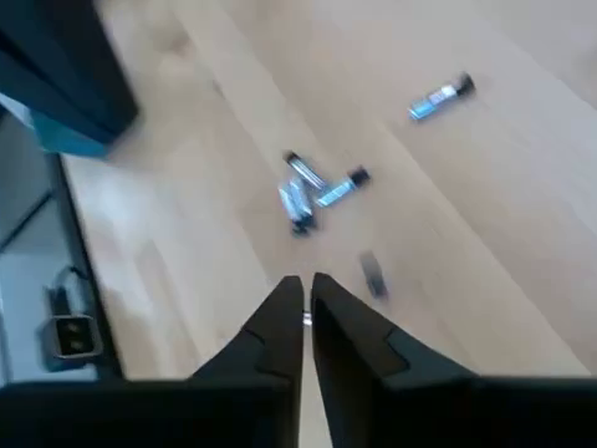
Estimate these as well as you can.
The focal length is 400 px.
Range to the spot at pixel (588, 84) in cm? Roughly 24 centimetres from the viewpoint.
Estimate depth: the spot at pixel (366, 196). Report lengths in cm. That's 29 centimetres.
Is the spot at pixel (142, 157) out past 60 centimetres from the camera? No.
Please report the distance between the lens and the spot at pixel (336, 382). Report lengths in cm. I'd say 8 centimetres.
